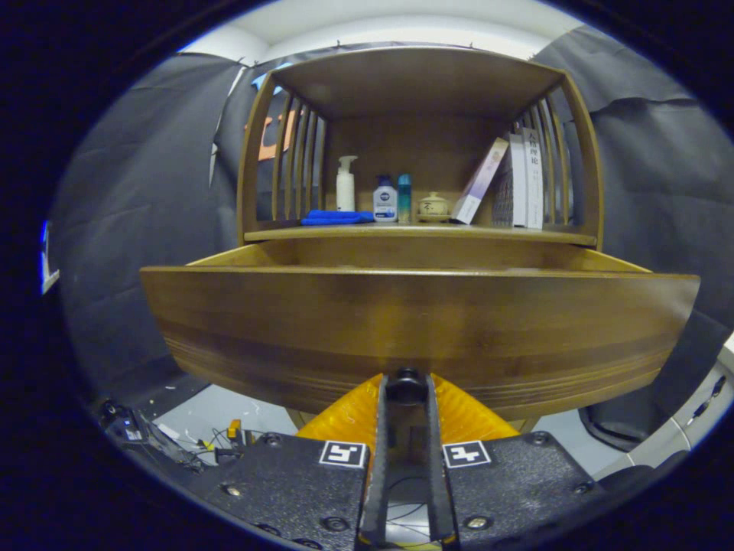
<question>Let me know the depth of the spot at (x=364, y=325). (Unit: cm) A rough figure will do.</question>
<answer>14</answer>
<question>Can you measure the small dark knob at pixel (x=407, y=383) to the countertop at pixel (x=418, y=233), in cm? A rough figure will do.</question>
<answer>23</answer>
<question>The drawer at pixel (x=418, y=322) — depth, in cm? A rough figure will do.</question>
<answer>14</answer>
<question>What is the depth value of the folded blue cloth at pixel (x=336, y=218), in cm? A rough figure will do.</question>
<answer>53</answer>
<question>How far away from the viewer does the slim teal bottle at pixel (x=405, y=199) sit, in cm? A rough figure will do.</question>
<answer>60</answer>
